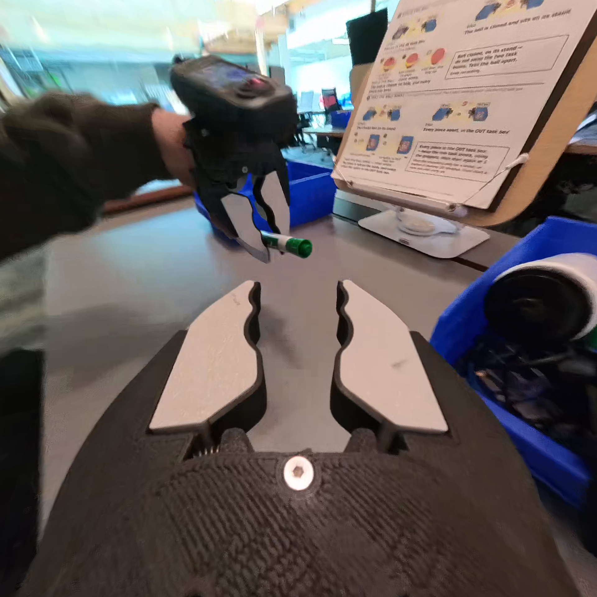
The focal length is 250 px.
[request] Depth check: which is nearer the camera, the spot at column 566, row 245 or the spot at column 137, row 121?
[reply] Pretty sure it's the spot at column 137, row 121.
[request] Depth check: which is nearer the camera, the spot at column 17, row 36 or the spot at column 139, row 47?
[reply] Pretty sure it's the spot at column 17, row 36.
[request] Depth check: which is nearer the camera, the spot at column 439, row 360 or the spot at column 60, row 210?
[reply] Pretty sure it's the spot at column 439, row 360.
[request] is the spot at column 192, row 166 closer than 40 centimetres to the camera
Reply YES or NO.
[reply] YES
